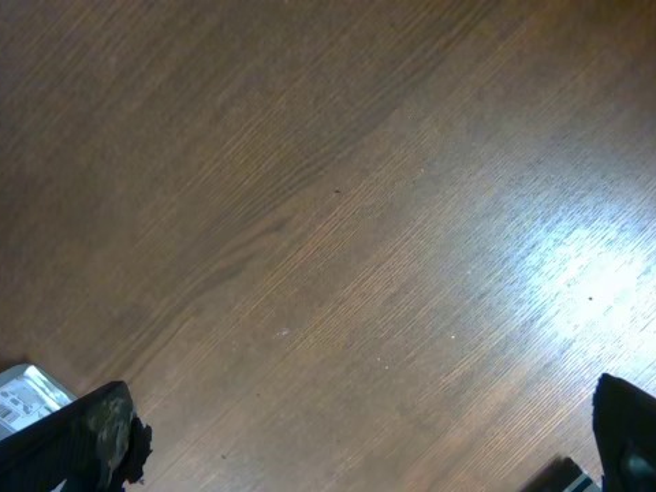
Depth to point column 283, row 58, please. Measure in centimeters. 32.0
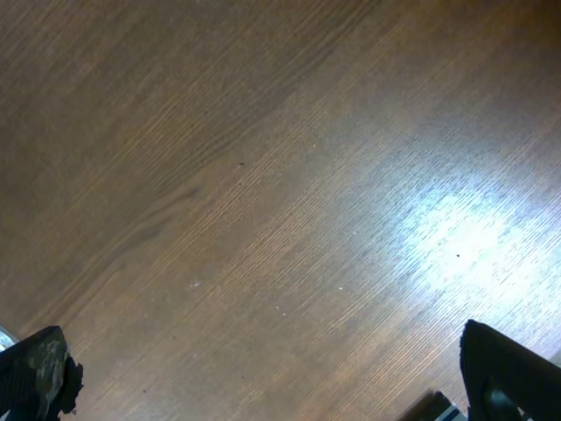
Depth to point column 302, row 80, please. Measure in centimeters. 33.1
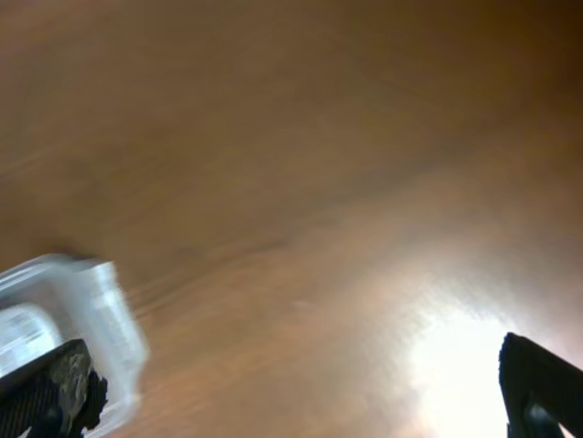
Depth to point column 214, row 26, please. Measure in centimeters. 37.3
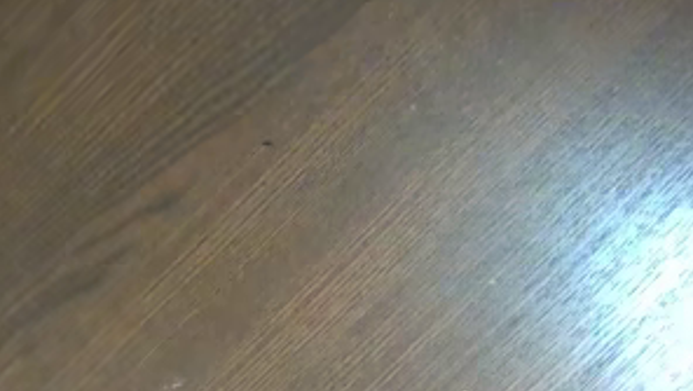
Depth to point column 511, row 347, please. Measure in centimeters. 36.4
